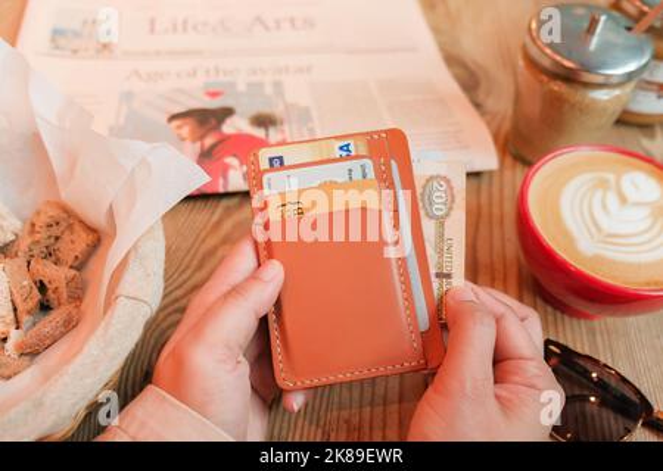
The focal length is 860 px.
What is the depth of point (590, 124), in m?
0.493
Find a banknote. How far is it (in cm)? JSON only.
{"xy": [442, 221], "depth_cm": 42.3}
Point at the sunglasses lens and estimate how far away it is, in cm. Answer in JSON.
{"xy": [594, 404], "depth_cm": 42.1}
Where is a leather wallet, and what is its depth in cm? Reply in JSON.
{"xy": [345, 274], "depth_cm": 39.4}
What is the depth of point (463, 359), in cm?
36.5
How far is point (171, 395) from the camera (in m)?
0.362
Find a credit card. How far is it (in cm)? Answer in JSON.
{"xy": [410, 255], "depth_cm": 40.5}
